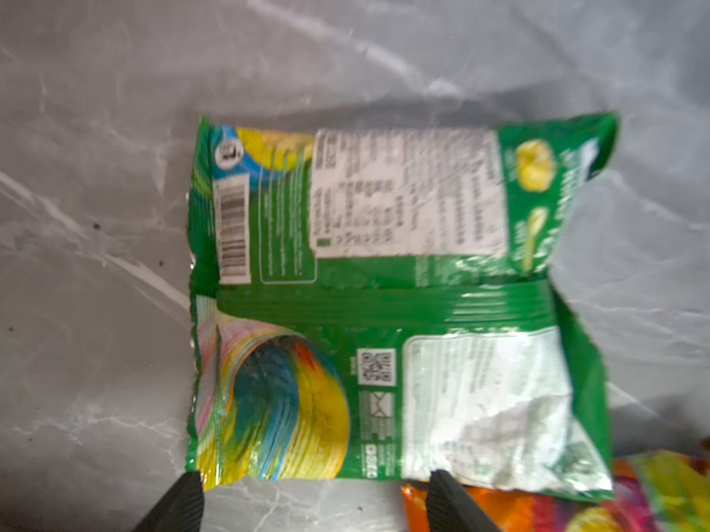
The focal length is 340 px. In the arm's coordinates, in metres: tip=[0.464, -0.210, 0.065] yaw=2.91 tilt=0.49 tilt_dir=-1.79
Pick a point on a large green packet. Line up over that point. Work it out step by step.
Large green packet: at (397, 352)
Spot straight below the gripper: (314, 458)
Gap right in the image: about 0.027 m
Gap up in the image: about 0.035 m
Image right, in the arm's axes = (cos(yaw), sin(yaw)) = (cos(2.91), sin(2.91)) = (-0.973, 0.230)
Image up, in the arm's axes = (-sin(yaw), cos(yaw)) = (-0.230, -0.973)
Move = gap right * image right + gap up * image up = 0.027 * (-0.973, 0.230) + 0.035 * (-0.230, -0.973) = (-0.034, -0.028) m
Goal = tip + move = (0.464, -0.210) + (-0.034, -0.028) = (0.430, -0.238) m
Distance to move = sqrt((-0.034)^2 + (-0.028)^2) = 0.044 m
Lined up to begin with (within 0.02 m)? 0.044 >= 0.02, so no
